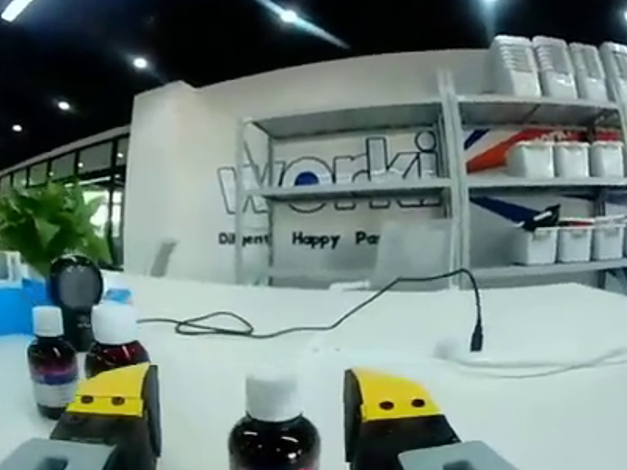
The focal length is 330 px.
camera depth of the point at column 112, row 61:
2.64 metres
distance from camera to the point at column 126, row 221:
3.10 metres
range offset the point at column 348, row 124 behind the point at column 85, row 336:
2.15 metres
